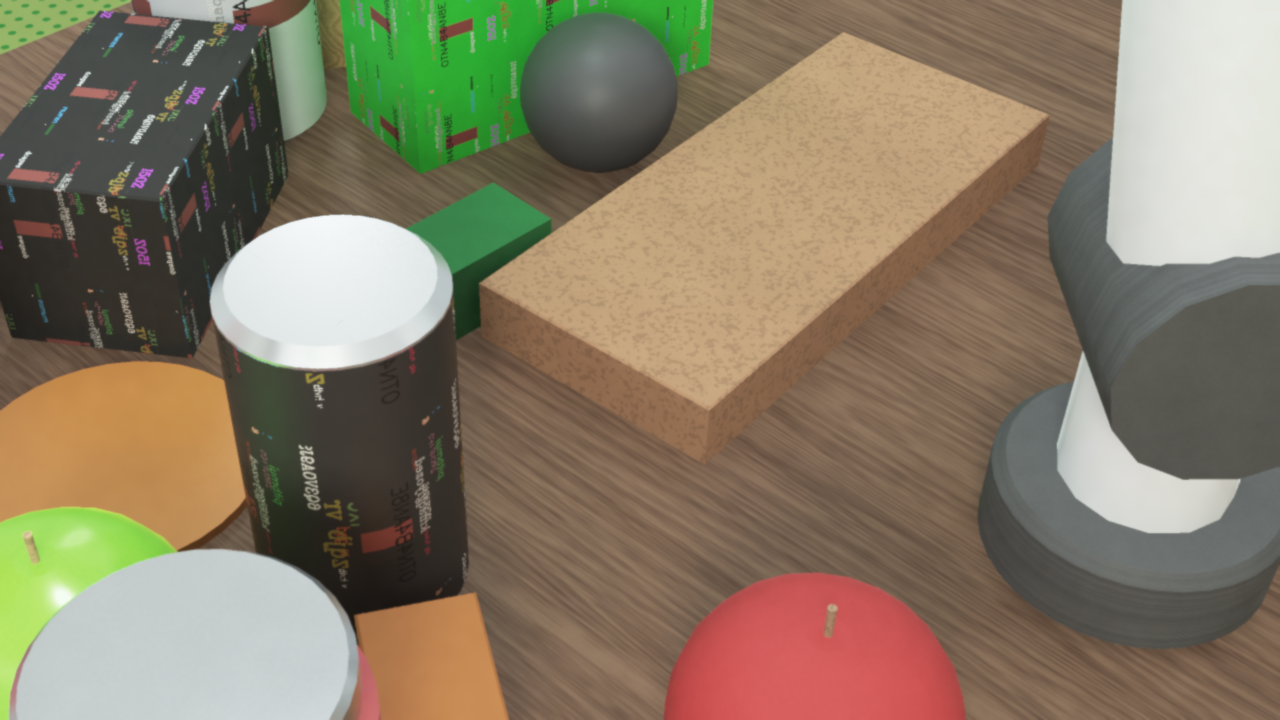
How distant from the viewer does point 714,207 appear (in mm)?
637

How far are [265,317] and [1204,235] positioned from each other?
0.249m

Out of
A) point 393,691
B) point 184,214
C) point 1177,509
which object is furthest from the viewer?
point 184,214

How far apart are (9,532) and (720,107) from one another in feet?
1.320

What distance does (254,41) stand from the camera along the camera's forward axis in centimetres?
63.4

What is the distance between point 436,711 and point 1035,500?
19.9 centimetres

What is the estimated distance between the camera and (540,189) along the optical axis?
2.264 feet

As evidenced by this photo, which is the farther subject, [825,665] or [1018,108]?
[1018,108]

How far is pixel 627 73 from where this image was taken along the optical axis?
2.151 ft

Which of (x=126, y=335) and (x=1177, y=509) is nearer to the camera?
(x=1177, y=509)

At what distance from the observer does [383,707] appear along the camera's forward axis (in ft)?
1.458

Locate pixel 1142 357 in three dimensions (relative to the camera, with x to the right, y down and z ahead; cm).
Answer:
(13.5, -0.1, 43.8)

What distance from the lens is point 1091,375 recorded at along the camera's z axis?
19.31 inches

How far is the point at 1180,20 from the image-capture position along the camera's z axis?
39.3 centimetres

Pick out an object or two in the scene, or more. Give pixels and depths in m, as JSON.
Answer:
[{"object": "coaster", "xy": [126, 449], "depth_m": 0.560}]

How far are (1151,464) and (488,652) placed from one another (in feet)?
0.645

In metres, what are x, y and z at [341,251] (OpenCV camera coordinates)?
(-0.084, -0.030, 0.455)

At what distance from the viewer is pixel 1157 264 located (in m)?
0.443
